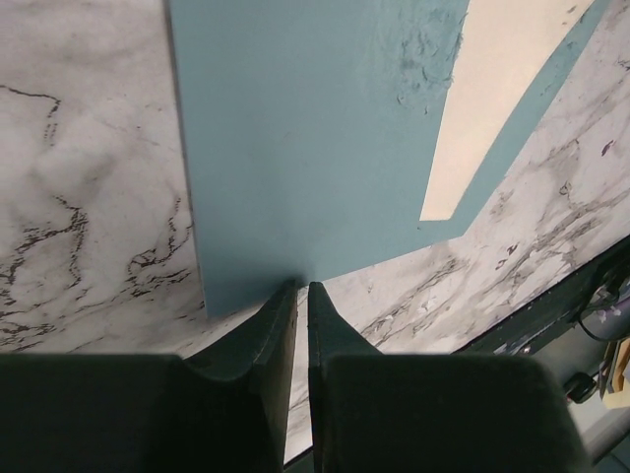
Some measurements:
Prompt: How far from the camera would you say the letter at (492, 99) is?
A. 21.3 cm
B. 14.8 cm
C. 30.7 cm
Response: B

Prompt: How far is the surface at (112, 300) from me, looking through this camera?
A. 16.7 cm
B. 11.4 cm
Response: B

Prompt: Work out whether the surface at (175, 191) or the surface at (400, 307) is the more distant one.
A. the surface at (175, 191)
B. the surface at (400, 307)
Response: B

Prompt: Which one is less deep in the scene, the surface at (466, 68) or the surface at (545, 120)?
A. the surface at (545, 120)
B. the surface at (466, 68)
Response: B

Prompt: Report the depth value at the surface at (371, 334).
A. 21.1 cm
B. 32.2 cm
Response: A

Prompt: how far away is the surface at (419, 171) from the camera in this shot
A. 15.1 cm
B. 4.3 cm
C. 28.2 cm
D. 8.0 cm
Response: A

